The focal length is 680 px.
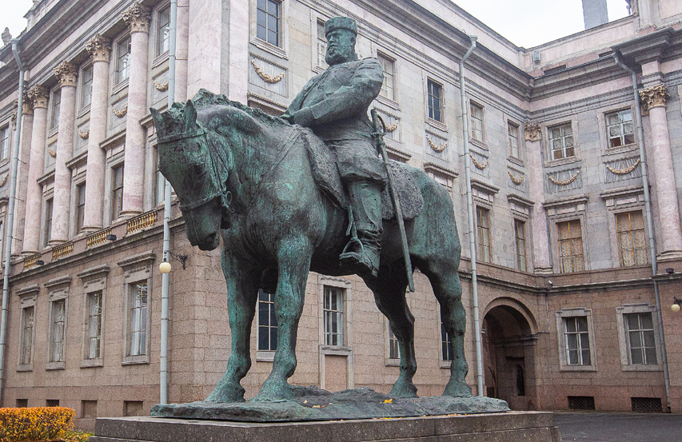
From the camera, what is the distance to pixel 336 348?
63.4 feet

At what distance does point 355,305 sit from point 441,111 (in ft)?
31.4

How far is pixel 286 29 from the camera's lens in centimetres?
2037

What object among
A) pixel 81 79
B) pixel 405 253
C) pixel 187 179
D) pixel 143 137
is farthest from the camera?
pixel 81 79

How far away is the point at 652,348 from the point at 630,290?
233cm

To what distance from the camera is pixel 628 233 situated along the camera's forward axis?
28267 mm

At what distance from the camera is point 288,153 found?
569 cm

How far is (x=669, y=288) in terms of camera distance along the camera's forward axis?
26.2 metres

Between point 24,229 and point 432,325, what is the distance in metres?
16.2

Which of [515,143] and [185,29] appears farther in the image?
[515,143]

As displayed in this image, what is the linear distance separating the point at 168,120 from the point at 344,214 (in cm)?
200

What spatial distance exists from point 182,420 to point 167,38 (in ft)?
57.6

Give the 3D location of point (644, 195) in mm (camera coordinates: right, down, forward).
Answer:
(11936, -989, 27705)

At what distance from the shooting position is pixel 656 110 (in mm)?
27737

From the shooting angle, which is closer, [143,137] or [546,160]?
[143,137]

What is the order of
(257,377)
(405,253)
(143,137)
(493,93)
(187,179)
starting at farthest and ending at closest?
(493,93), (143,137), (257,377), (405,253), (187,179)

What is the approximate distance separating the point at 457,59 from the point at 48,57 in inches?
633

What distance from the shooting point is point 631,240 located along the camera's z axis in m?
28.1

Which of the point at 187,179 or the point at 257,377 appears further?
the point at 257,377

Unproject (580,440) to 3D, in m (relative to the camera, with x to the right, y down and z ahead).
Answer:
(4.92, 4.51, 14.12)

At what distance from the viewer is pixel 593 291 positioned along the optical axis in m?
28.3

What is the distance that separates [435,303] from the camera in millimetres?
23733

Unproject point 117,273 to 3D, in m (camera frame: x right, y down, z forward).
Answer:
(-6.71, 1.58, 19.92)
